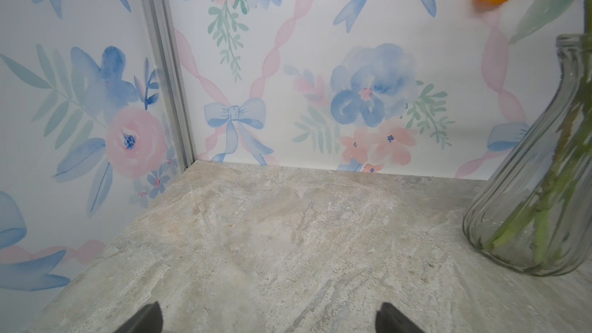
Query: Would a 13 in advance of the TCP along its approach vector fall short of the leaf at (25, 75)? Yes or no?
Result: no
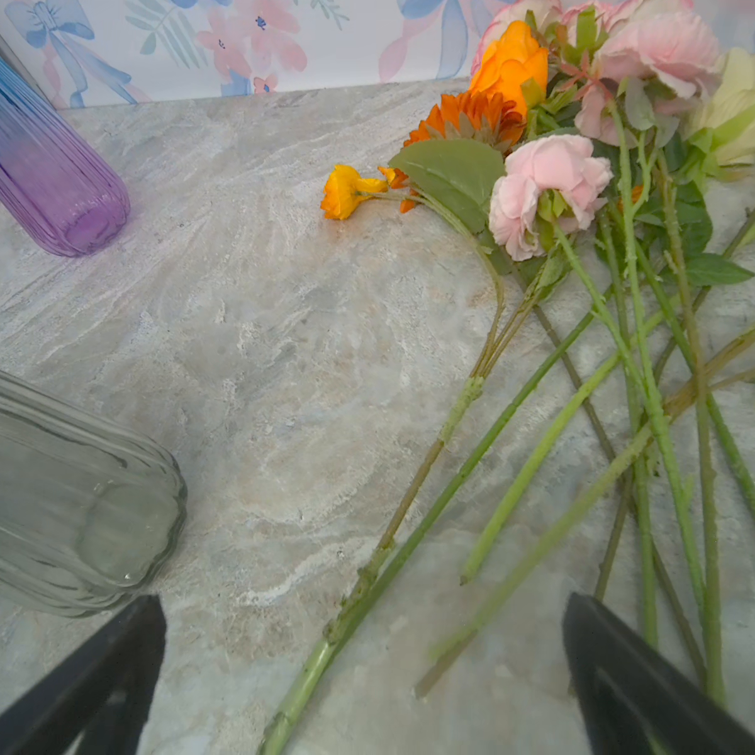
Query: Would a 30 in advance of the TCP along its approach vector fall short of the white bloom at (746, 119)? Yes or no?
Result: no
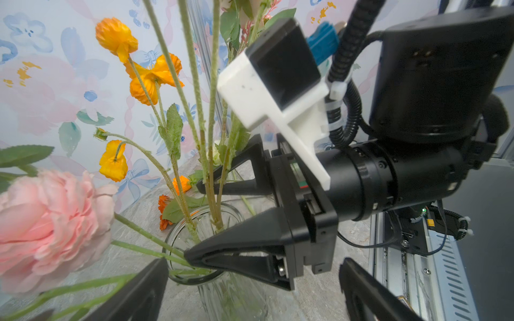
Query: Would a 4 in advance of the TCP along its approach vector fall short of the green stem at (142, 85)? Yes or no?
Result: yes
